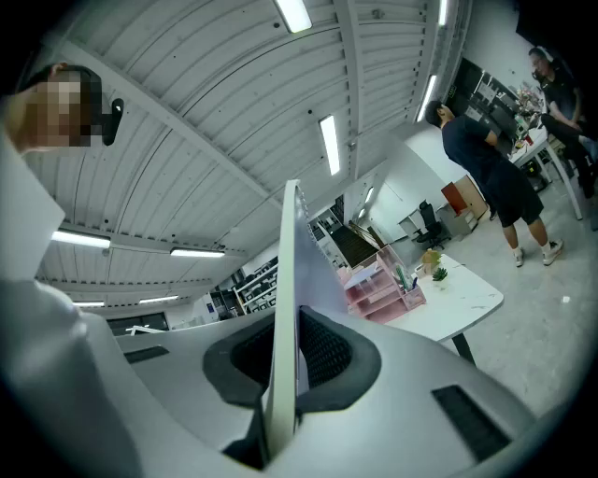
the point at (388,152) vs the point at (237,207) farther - the point at (388,152)
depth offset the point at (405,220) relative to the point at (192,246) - 1.12 m
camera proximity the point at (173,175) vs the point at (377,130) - the point at (173,175)
